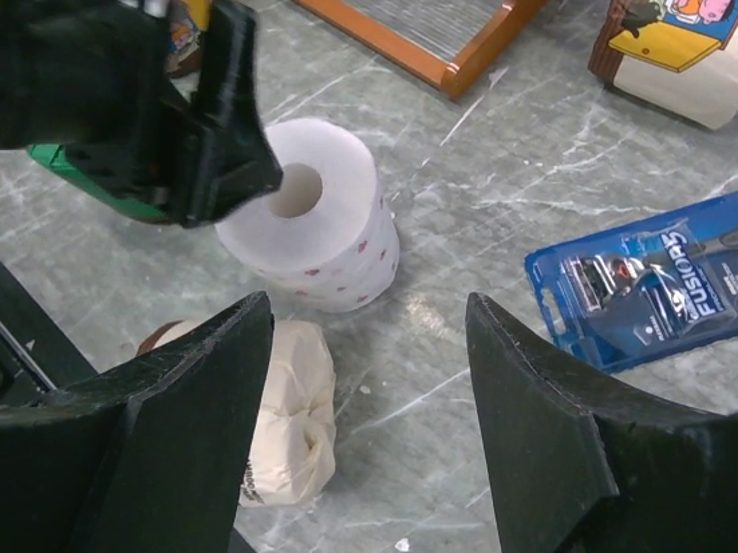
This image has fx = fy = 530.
Q1. What left-right shift would put the TCP in line with the blue packet?
A1. Right by 21.9 cm.

Q2. What forward distance along the approach axis separates the fingertips from the cream-wrapped roll at 703,12?
A2. 26.5 cm.

Q3. Which side of the fingers is the white roll at 319,237 on, and how far over?
A3. Left by 3.5 cm.

Q4. How far is the cream-wrapped roll at 703,12 displaced sideways from the gripper fingers?
A4. Right by 21.9 cm.

